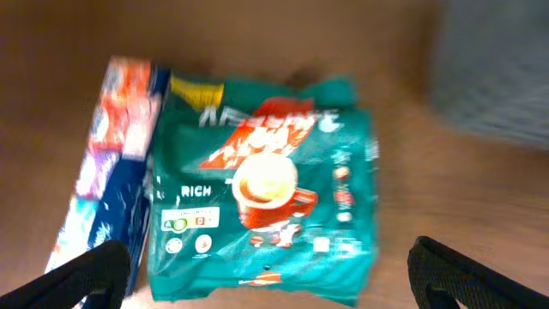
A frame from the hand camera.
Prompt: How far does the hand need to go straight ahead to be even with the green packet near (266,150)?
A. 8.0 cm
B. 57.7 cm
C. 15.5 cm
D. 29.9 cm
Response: C.

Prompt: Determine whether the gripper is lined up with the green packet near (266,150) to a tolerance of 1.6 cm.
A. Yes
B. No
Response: B.

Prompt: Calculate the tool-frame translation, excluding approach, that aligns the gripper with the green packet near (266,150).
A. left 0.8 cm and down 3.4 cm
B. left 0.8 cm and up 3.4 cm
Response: A.

